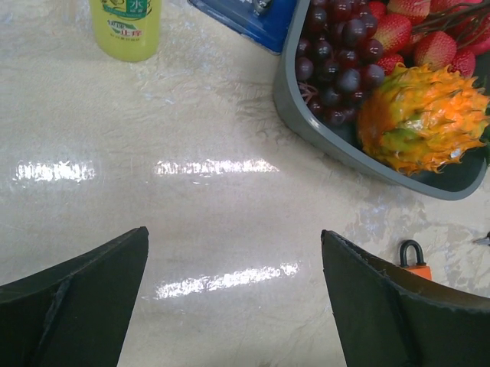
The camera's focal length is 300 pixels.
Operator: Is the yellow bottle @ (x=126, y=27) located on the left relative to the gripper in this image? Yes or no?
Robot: Yes
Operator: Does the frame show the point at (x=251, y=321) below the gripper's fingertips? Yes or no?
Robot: Yes
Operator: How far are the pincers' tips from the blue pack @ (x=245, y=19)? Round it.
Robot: 9 in
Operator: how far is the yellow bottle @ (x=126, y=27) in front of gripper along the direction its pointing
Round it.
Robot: 5 in
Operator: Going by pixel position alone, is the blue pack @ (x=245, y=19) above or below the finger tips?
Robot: Above
